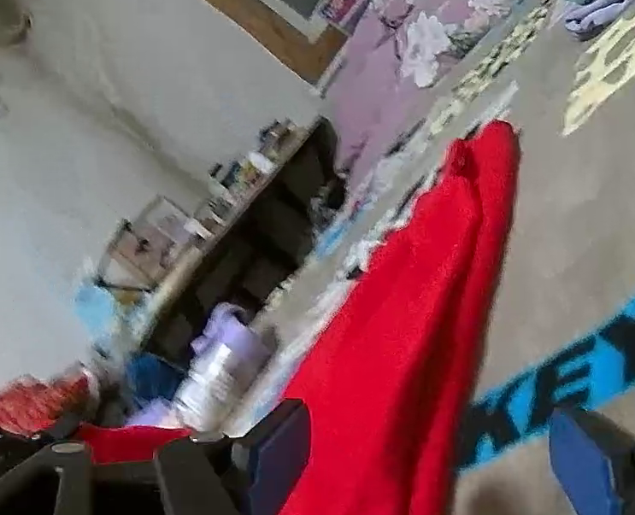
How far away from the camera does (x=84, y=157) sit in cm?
238.9

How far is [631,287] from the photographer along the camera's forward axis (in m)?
0.167

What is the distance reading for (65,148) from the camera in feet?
7.764

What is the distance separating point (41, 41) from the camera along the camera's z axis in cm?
250.7

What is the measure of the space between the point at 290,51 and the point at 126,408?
1.280 meters

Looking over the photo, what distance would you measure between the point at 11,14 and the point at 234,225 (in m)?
1.655

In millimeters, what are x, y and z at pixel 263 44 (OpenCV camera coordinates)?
(-202, -729, 2113)

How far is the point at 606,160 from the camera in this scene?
0.806 ft

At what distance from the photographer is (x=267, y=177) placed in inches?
78.55

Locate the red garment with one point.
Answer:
[411,335]

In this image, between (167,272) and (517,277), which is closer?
(517,277)

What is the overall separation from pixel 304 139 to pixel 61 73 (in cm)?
122.8

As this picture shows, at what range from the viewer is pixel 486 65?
91.4 centimetres

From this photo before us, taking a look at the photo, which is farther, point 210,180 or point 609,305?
point 210,180

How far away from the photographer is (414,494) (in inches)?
7.18

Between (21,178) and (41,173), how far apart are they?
3.31 inches

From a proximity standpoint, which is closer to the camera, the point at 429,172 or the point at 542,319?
the point at 542,319

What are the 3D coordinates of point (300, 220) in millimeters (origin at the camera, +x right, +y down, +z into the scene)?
(-67, -140, 2442)
